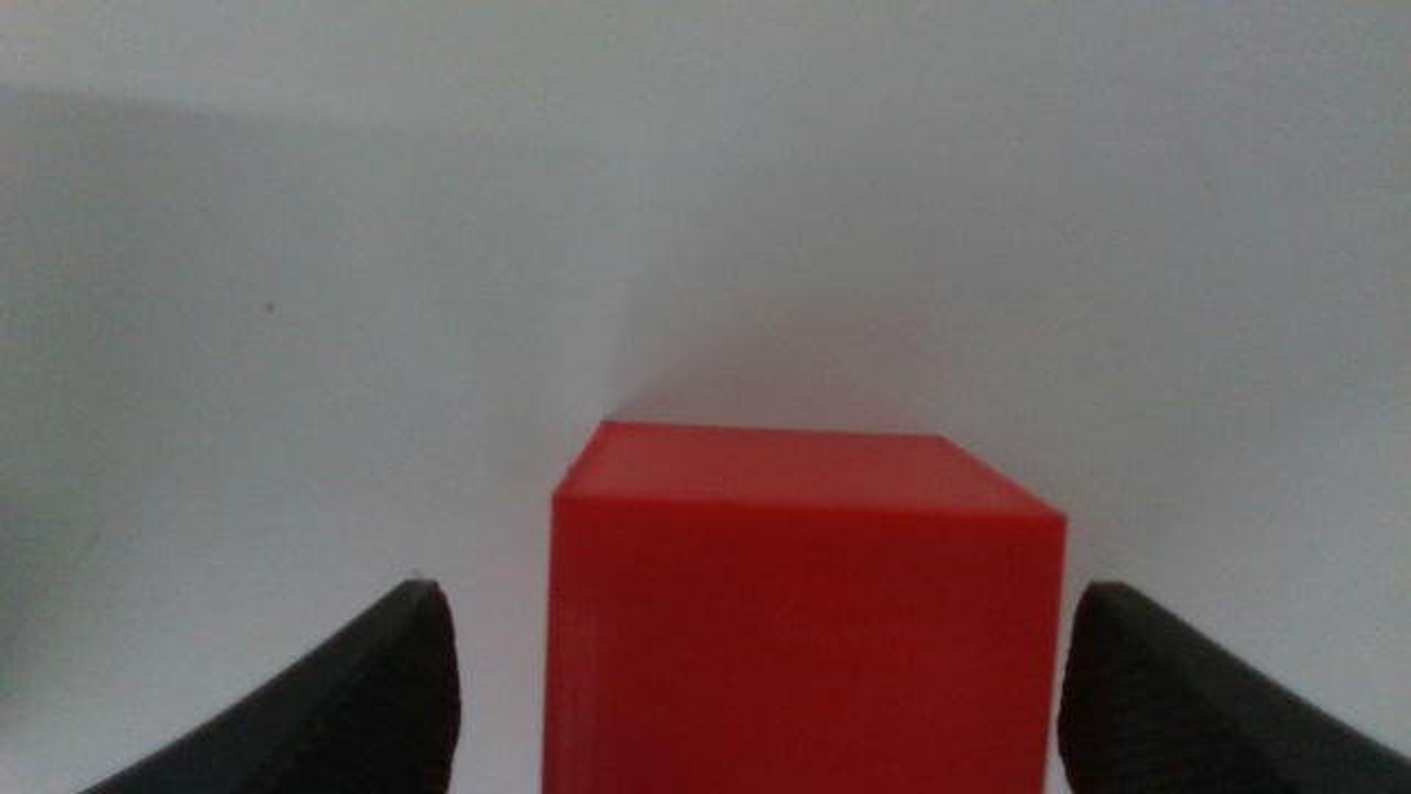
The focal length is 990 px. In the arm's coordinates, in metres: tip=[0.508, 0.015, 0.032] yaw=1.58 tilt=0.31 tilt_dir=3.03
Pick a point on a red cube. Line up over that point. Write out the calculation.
Red cube: pixel (799, 607)
Where the gripper would land: (752, 671)
Offset right in the image ≈ 0.002 m
Offset up in the image ≈ 0.014 m
Image right, in the arm's axes = (cos(yaw), sin(yaw)) = (cos(1.58), sin(1.58)) = (-0.009, 1.000)
Image up, in the arm's axes = (-sin(yaw), cos(yaw)) = (-1.000, -0.009)
Move = offset right · image right + offset up · image up = 0.002 · (-0.009, 1.000) + 0.014 · (-1.000, -0.009) = (-0.014, 0.002) m
New position = tip + move = (0.508, 0.015) + (-0.014, 0.002) = (0.494, 0.017) m
Distance to move = √((-0.014)² + 0.002²) = 0.014 m
Lined up before the move (within 0.02 m)? 0.014 < 0.02, so yes
